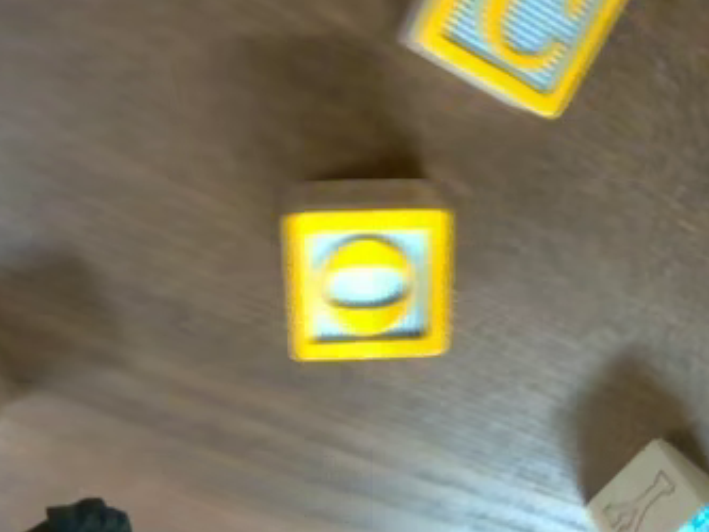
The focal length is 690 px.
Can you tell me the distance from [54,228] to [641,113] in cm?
13.5

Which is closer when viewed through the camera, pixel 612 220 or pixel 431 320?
pixel 431 320

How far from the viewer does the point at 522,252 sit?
0.540ft

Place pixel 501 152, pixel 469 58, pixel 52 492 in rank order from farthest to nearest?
pixel 52 492 → pixel 501 152 → pixel 469 58

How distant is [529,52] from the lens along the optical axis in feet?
0.400

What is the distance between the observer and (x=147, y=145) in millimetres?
156

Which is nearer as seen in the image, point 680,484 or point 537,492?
point 680,484

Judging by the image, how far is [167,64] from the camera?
15.1 centimetres

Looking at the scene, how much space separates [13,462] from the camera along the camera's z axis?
179 millimetres

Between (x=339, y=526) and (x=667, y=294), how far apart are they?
0.107 m

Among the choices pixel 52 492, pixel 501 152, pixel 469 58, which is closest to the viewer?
pixel 469 58

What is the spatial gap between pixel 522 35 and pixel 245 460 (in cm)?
12.3

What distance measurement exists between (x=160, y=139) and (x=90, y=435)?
7.5 centimetres

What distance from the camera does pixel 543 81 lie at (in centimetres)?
12.3

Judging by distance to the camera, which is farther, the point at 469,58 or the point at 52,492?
the point at 52,492

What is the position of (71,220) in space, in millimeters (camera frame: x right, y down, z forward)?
(-61, -10, 161)

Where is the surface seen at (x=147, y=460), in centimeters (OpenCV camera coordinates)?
(-5.1, 4.9, 17.9)

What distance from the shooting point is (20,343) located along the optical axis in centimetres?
16.9

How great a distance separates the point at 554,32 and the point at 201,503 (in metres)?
0.142

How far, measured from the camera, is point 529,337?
17.1 centimetres

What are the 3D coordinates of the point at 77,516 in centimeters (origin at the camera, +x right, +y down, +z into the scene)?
(-3.4, 3.1, 9.0)

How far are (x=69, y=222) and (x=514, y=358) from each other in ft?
0.357

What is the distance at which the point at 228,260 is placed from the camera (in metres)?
0.164
